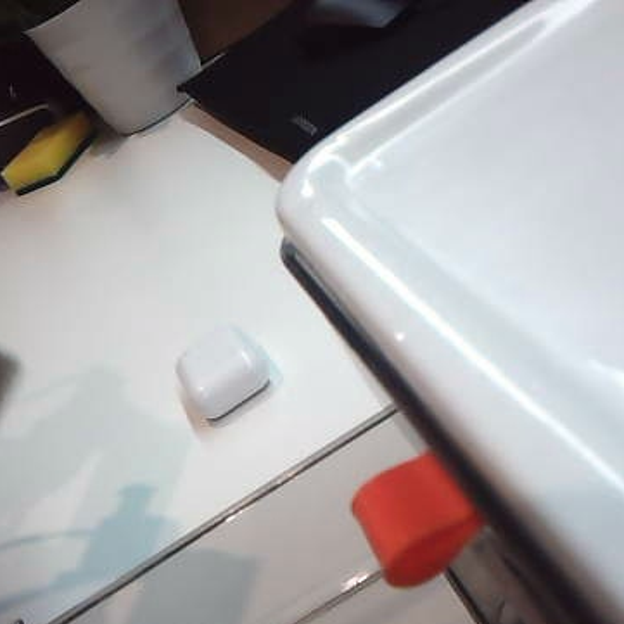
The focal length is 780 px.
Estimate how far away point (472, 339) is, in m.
0.09
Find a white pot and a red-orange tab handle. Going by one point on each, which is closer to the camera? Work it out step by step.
White pot: at (125, 52), depth ~ 79.2 cm
Red-orange tab handle: at (417, 519), depth ~ 10.9 cm
Depths: 10.9 < 79.2
Answer: red-orange tab handle
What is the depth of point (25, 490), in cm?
43.6
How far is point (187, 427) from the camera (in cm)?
40.2
